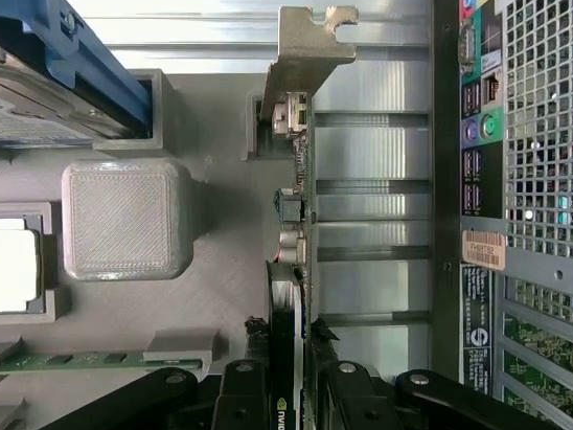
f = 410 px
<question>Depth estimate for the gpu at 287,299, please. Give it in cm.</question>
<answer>Roughly 14.2 centimetres from the viewpoint.</answer>
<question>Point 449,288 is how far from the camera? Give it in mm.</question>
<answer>239 millimetres from the camera.</answer>
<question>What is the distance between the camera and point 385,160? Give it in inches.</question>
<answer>Close to 9.8 inches.</answer>
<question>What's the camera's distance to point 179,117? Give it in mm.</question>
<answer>Roughly 231 millimetres from the viewpoint.</answer>
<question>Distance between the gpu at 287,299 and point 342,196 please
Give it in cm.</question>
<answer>Roughly 11.9 centimetres in a straight line.</answer>
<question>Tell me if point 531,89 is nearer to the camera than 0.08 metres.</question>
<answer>No.</answer>
